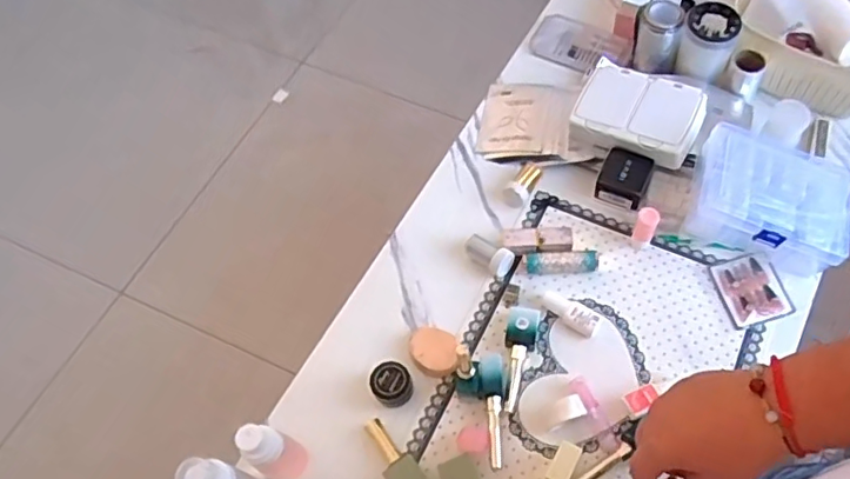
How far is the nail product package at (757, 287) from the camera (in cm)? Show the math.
Edges: (737, 257), (766, 321)
Physical span ≈ 7.6 cm
Span in the image = √((766 - 737)² + (321 - 257)²) = 70 px
Focal length ≈ 660 px
Depth = focal length · physical span / span in the image = 660 · 7.6 / 70 = 71.7 cm
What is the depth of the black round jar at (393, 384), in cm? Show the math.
Edges: (391, 360), (391, 407)
Physical span ≈ 4.7 cm
Span in the image = 407 - 360 = 47 px
Depth = focal length · physical span / span in the image = 660 · 4.7 / 47 = 66.0 cm
